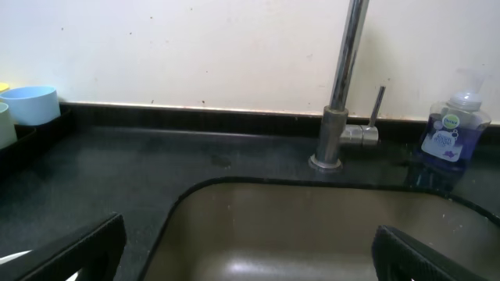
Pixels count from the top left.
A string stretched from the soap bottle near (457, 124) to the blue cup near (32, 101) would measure 0.668m.
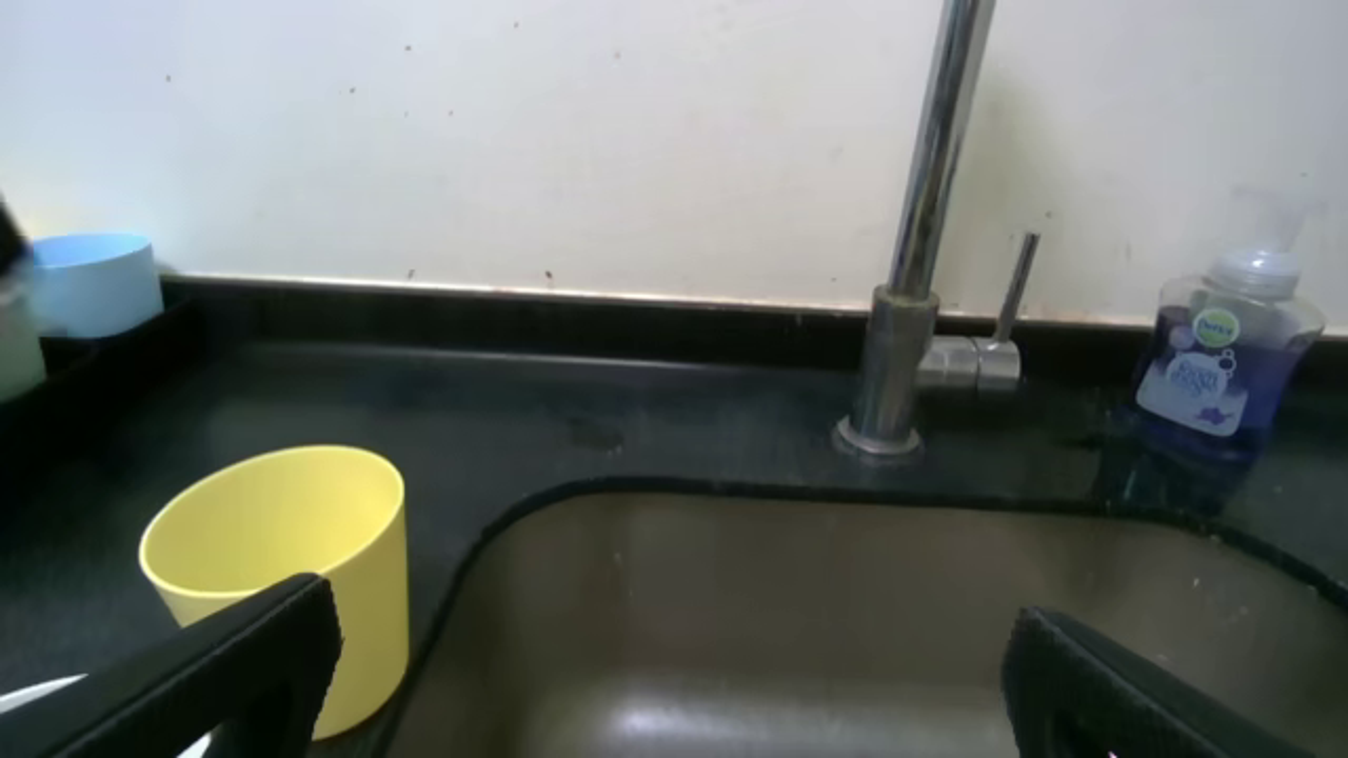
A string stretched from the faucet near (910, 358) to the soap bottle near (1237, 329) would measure 0.189m.
